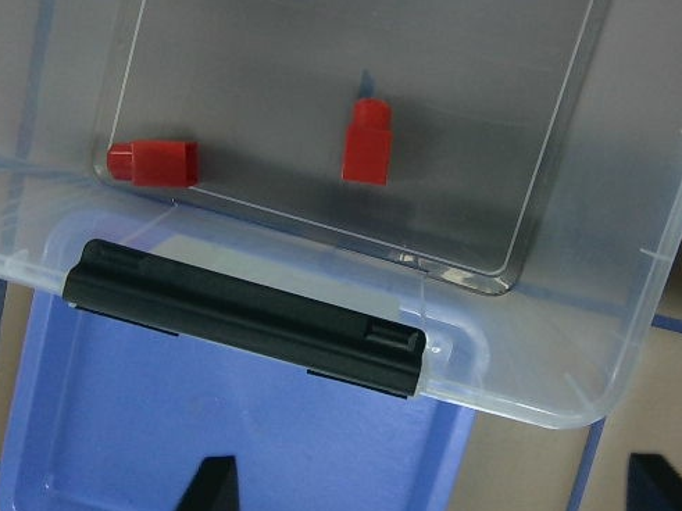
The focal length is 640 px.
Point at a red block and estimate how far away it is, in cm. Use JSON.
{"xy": [139, 161], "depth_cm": 44.2}
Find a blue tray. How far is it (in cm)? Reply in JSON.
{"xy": [346, 467], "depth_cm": 51.1}
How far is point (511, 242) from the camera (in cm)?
48.5
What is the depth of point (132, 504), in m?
0.52
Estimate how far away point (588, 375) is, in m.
0.35
